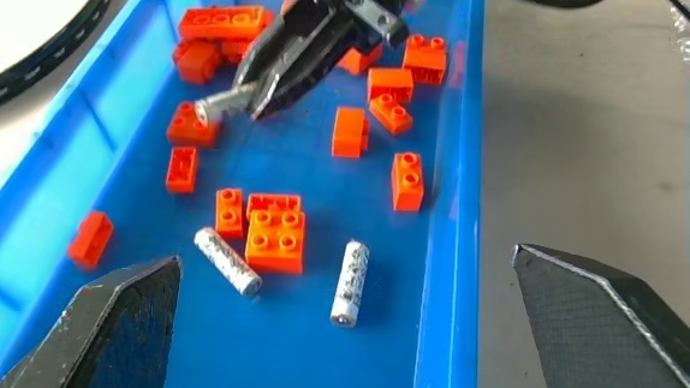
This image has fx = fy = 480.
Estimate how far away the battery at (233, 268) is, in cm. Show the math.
Real span ≈ 4.8 cm
Edges: (198, 231), (256, 292)
Span in pixels = √((256 − 198)² + (292 − 231)²) = 84 px
Depth = focal length × real span / span in pixels = 480 × 4.8 / 84 = 27.4 cm
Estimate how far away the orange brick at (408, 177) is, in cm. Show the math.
Real span ≈ 3.4 cm
Edges: (408, 153), (408, 210)
Span in pixels = 210 − 153 = 57 px
Depth = focal length × real span / span in pixels = 480 × 3.4 / 57 = 28.6 cm
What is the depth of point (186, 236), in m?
0.279
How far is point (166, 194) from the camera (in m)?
0.295
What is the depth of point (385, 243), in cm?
27.0
